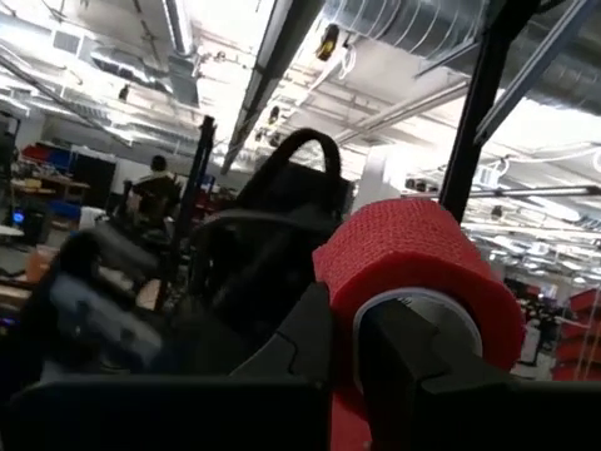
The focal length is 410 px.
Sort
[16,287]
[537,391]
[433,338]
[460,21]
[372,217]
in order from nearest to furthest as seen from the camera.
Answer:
[537,391] → [433,338] → [372,217] → [16,287] → [460,21]

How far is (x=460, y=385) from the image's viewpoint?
5.5cm

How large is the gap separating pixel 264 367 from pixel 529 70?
24.57 inches

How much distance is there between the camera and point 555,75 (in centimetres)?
248.7

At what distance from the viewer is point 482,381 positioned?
0.06 metres

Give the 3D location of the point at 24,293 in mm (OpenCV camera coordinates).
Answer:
(-1234, 305, 1800)

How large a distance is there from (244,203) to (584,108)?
320.7 cm

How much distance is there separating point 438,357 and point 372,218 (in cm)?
5.1

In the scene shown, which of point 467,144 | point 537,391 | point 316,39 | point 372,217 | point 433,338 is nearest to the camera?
point 537,391

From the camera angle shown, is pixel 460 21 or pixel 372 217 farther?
pixel 460 21

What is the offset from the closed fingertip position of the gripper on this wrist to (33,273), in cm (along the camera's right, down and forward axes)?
(-133.6, 21.9, 188.8)

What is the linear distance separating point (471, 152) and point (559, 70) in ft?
7.89

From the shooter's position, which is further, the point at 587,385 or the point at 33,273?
the point at 33,273

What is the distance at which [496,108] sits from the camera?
1.992 ft

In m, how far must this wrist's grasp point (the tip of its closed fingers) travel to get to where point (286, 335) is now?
0.04

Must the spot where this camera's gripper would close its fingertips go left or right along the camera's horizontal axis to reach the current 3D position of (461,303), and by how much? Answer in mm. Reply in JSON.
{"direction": "right", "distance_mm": 25}

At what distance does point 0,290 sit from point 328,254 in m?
2.16

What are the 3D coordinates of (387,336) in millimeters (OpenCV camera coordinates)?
(15, 20, 72)

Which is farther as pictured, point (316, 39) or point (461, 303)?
point (316, 39)

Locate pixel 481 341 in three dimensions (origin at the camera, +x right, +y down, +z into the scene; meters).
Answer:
(0.041, 0.026, 0.091)

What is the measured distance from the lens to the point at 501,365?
9.2cm

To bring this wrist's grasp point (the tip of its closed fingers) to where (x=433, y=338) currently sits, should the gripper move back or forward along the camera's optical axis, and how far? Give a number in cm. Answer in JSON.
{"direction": "back", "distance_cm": 3.9}

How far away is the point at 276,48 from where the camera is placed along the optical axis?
7.960 feet

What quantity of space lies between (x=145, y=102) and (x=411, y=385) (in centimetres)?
554.2

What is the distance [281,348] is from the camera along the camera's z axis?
0.07 m

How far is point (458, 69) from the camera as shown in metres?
2.53

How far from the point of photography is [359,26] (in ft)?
7.76
